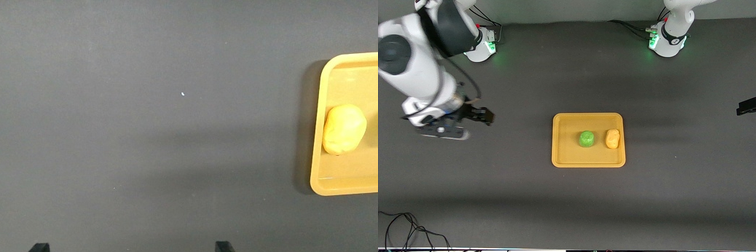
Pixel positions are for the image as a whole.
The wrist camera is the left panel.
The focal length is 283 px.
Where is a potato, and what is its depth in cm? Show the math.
Pixel: (343, 129)
Endpoints: (336, 155), (352, 104)
Apparent size = sqrt((352 - 336)**2 + (155 - 104)**2) = 53 px
Actual size ~ 9.3 cm
Distance = focal length * actual size / apparent size = 283 * 9.3 / 53 = 49.7 cm
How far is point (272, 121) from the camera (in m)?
0.530
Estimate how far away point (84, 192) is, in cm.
55.8
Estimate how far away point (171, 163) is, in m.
0.547
